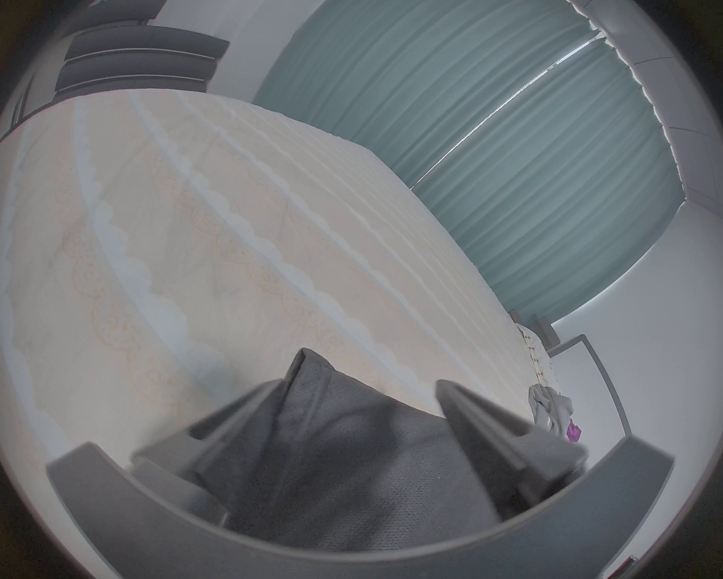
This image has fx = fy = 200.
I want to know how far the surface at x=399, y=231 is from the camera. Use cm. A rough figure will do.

Maybe 35 centimeters.

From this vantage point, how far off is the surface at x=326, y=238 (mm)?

It's 181 millimeters away.

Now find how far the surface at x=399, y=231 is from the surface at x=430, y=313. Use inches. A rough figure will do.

Looks like 7 inches.

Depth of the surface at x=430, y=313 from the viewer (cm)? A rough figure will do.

24 centimeters, roughly.

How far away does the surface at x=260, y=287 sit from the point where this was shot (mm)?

It's 109 millimeters away.

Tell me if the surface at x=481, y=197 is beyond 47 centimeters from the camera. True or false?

True.

